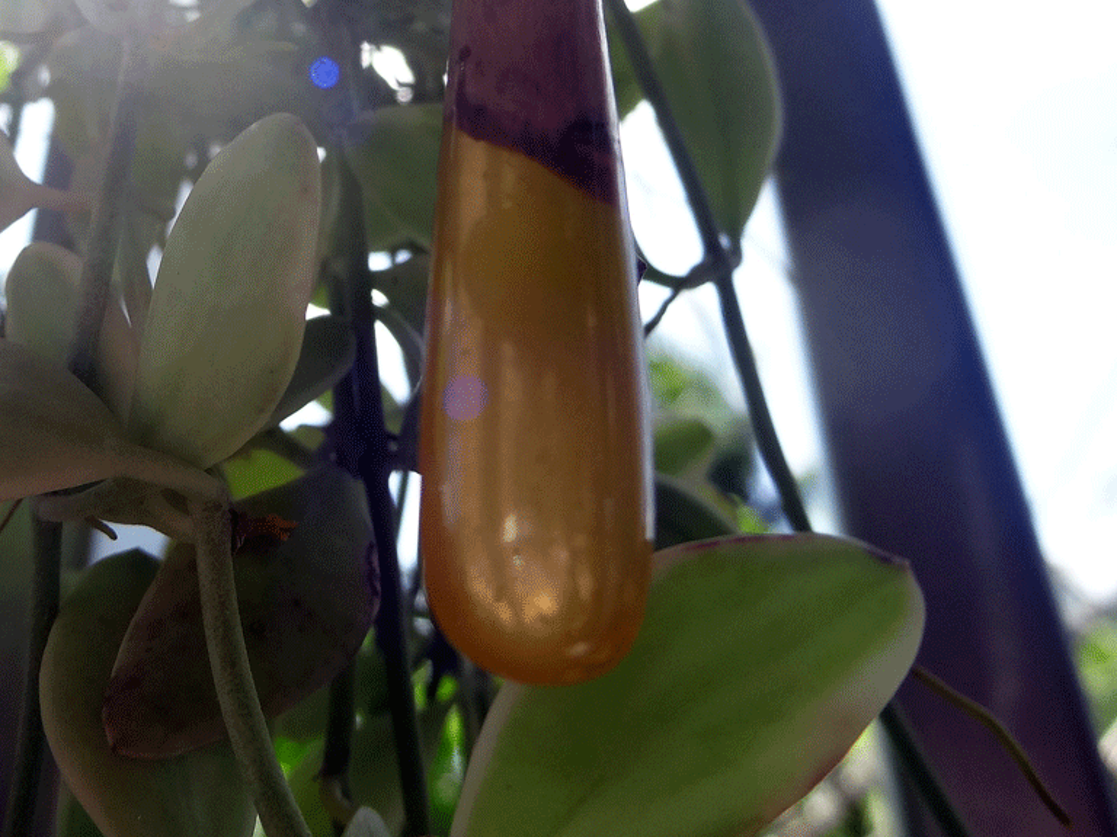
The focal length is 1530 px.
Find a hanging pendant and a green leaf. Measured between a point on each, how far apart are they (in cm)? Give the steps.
Hanging pendant: pixel (530, 241), depth ≈ 10.0 cm
Green leaf: pixel (231, 297), depth ≈ 11.6 cm
Difference in the image plane ≈ 2.3 cm
Depth difference = 11.6 - 10.0 = 1.6 cm
Distance = √(difference in the image plane² + depth difference²) = √(2.3² + 1.6²) = 2.8 cm
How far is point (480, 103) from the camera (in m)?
0.106
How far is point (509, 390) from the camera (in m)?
0.097
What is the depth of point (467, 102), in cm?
10.6
